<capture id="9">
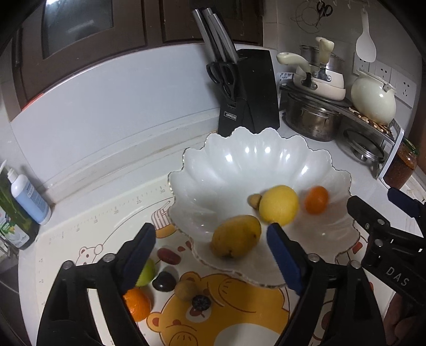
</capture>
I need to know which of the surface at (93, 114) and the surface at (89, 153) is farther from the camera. The surface at (89, 153), I'd say.
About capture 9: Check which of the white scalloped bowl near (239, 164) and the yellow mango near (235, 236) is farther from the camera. The white scalloped bowl, by depth.
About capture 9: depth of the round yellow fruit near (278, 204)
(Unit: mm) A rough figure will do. The camera is 195 mm from the round yellow fruit near (278, 204).
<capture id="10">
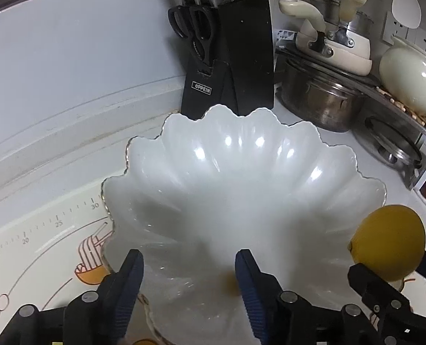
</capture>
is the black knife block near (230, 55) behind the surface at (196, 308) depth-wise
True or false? True
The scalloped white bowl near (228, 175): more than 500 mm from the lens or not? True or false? False
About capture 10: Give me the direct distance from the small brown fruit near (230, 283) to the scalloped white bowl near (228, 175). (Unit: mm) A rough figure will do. Looks like 135 mm.
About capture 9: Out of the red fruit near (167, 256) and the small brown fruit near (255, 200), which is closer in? The red fruit.
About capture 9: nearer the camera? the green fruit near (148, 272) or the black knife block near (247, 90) the green fruit
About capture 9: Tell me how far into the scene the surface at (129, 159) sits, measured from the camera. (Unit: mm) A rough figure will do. Around 357 mm.
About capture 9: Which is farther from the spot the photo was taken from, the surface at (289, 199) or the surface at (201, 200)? Looks like the surface at (201, 200).
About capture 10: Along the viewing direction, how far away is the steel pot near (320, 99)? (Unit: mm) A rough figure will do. Close to 396 mm.
